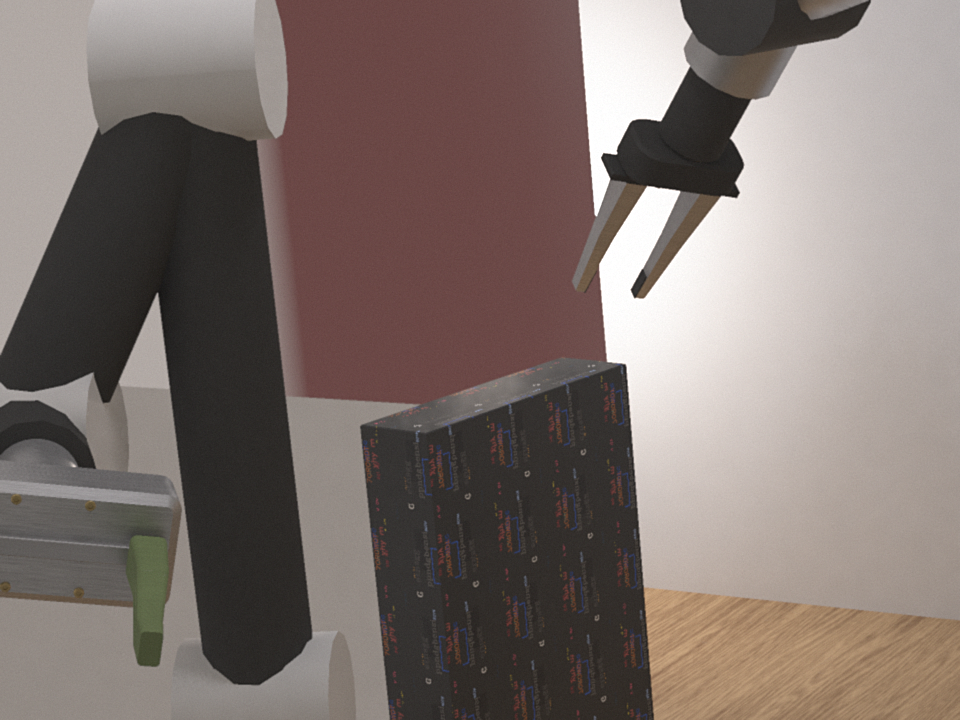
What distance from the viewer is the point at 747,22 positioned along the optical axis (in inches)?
60.94

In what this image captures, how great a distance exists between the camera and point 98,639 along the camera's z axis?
513.4 cm

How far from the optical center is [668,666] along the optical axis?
6.332ft

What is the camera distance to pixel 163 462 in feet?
21.571

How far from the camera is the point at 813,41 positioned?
159.6 centimetres

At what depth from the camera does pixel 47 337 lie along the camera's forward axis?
1.290m

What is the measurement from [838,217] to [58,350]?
83.9cm

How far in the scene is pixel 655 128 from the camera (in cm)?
166.2

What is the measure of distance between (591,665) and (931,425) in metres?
0.457

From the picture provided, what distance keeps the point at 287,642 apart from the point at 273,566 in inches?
1.77

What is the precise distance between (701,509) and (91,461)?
35.83 inches

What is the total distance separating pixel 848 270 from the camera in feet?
6.429

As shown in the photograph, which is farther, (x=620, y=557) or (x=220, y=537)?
(x=620, y=557)

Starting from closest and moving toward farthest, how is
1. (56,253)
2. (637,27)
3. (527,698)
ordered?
(56,253) → (527,698) → (637,27)

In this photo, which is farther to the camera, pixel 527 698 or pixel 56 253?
pixel 527 698

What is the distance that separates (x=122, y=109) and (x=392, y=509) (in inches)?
13.72

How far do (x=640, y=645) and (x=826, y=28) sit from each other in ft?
1.389

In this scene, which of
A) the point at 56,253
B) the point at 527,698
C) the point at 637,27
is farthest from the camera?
the point at 637,27

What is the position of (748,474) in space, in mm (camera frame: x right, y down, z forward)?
(221, 94, 2051)

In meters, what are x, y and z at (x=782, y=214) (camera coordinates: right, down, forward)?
(0.240, -0.116, 1.980)

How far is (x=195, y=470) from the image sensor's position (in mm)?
1339

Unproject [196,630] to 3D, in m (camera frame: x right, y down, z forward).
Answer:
(-0.584, 0.557, 5.135)
